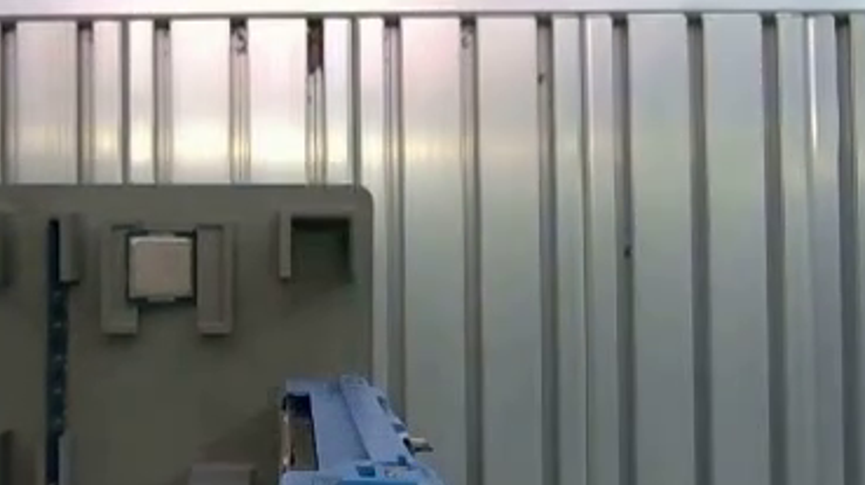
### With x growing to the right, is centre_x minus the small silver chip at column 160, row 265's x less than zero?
no

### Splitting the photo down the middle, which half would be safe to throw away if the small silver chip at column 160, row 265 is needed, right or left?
right

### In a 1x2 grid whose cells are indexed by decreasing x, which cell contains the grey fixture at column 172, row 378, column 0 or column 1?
column 1

